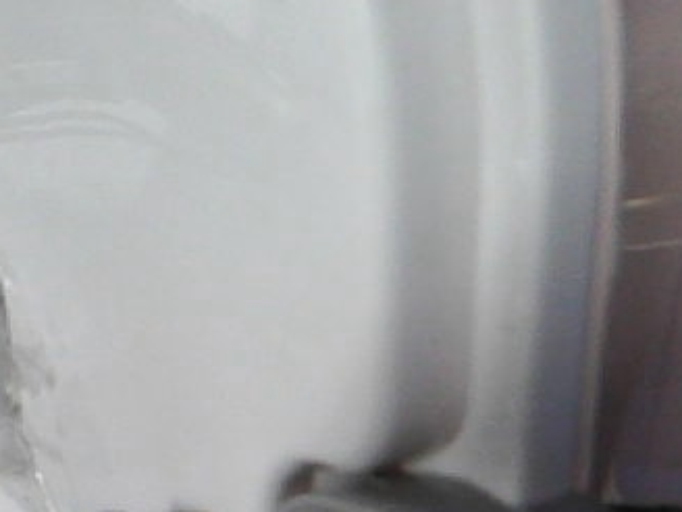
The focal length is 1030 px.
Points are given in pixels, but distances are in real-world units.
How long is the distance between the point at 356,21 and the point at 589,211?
0.079 feet

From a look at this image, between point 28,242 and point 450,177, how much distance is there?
0.084 m

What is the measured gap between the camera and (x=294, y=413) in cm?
10.0

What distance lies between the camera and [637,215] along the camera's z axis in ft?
0.292

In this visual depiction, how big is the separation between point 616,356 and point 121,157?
0.058 meters

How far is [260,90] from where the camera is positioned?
0.091 metres

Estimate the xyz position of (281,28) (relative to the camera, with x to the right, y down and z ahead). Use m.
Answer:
(-0.005, -0.019, 0.087)

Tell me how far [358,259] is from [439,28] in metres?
0.020

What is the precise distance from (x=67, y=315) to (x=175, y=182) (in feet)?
0.152

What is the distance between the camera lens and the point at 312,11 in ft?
0.271

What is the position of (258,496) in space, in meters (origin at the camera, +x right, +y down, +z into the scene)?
(-0.009, 0.026, 0.108)

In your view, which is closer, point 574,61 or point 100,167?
point 574,61

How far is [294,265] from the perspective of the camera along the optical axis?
0.095 m

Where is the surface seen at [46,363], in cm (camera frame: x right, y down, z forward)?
(-4.5, 1.7, 15.9)

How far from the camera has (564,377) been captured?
0.290 feet

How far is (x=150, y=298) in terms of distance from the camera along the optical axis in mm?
121

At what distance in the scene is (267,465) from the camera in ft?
0.348

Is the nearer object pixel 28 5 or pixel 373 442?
pixel 373 442

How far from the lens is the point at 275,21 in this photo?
0.087 meters
